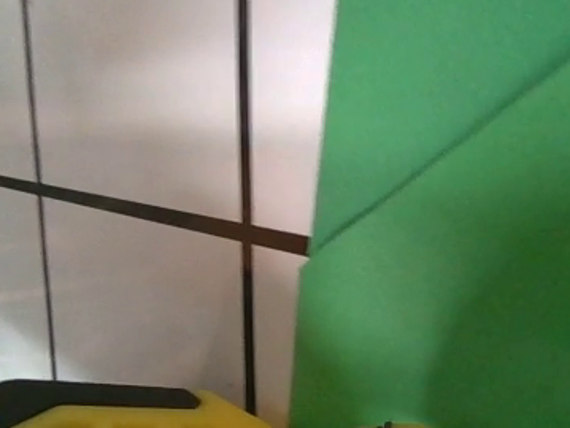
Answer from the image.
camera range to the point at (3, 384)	13 centimetres.
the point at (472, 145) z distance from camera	9 centimetres.
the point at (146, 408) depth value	12 centimetres.
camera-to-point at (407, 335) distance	10 centimetres.
